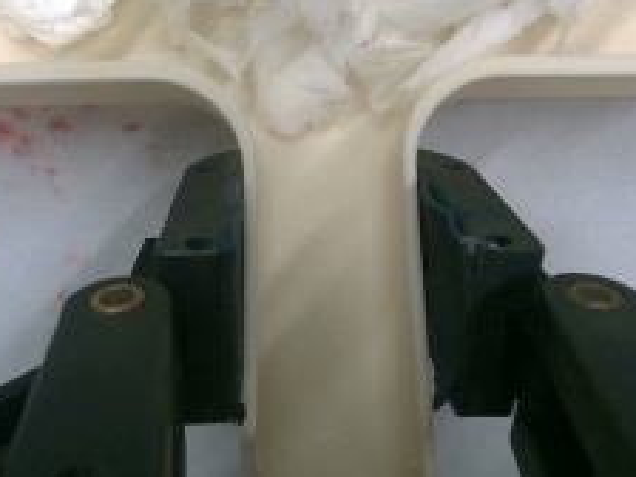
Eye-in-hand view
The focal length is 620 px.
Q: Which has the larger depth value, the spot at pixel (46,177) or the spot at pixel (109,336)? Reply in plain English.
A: Measured from the camera, the farther of the spot at pixel (46,177) and the spot at pixel (109,336) is the spot at pixel (46,177).
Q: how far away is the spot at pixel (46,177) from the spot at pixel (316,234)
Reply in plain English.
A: distance from the spot at pixel (316,234) to the spot at pixel (46,177) is roughly 51 mm
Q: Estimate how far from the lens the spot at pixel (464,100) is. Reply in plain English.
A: In this image, the depth of the spot at pixel (464,100) is roughly 105 mm.
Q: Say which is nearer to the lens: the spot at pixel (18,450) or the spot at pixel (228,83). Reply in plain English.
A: Comparing the spot at pixel (18,450) with the spot at pixel (228,83), the nearer to the camera is the spot at pixel (18,450).
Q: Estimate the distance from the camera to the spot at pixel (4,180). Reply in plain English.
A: The picture puts the spot at pixel (4,180) at a depth of 107 mm.
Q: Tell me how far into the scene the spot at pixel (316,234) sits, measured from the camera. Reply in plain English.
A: The distance from the camera to the spot at pixel (316,234) comes out to 96 mm.
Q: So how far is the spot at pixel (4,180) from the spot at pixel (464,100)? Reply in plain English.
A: The segment joining the spot at pixel (4,180) and the spot at pixel (464,100) has a length of 82 mm.
